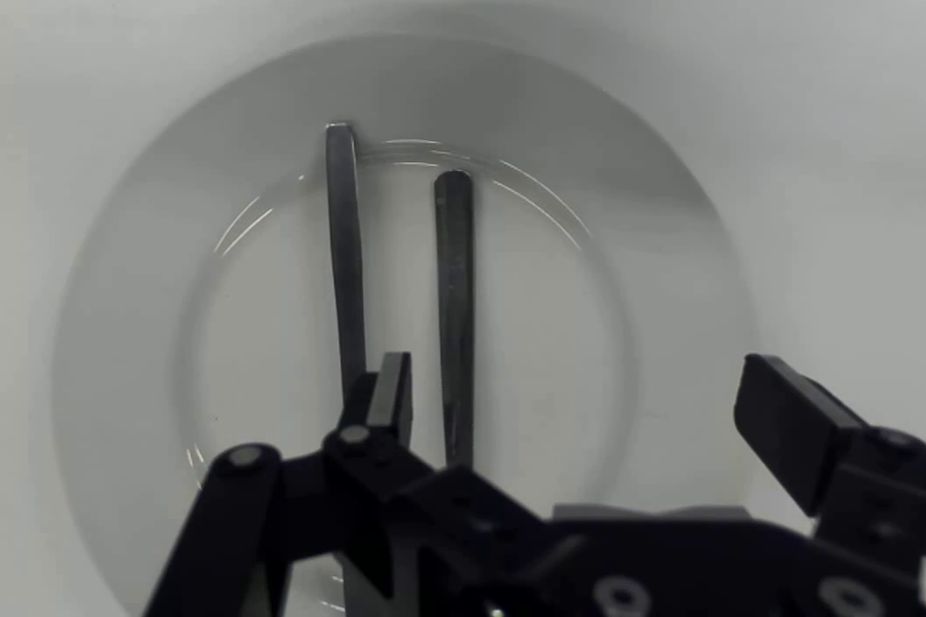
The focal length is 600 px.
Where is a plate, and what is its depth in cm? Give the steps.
Location: (195, 352)
Edges: (55, 357), (726, 237)
Size in pixels = sqrt((726 - 55)**2 + (357 - 237)**2) = 682 px
Actual size ~ 25.3 cm
Depth = focal length * actual size / size in pixels = 600 * 25.3 / 682 = 22.3 cm
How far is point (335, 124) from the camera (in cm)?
23.7
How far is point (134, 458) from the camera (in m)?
0.227
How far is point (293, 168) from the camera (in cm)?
24.0
